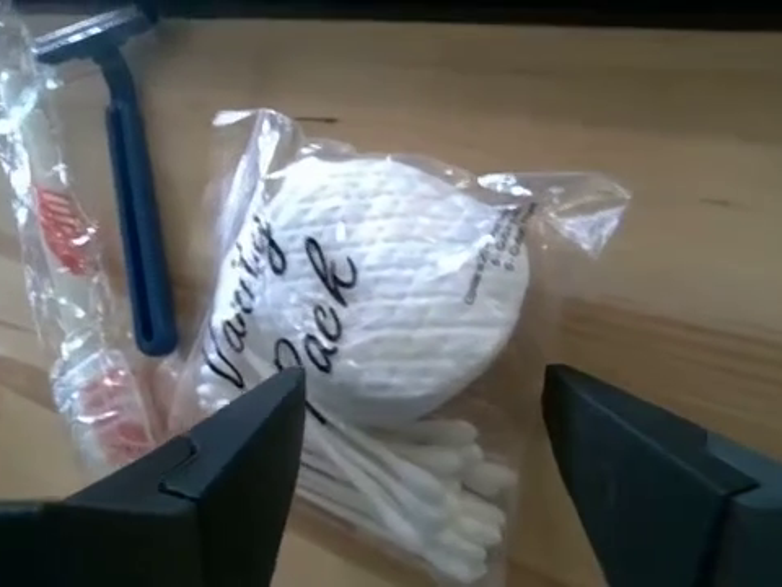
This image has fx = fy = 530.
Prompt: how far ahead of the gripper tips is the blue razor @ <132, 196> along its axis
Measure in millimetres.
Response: 65mm

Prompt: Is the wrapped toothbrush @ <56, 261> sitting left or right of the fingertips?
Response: Left

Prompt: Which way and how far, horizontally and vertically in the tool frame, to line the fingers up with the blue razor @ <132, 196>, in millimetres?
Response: Left: 88mm, up: 27mm

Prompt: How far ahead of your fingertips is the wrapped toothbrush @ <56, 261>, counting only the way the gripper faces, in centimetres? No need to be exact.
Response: 6cm

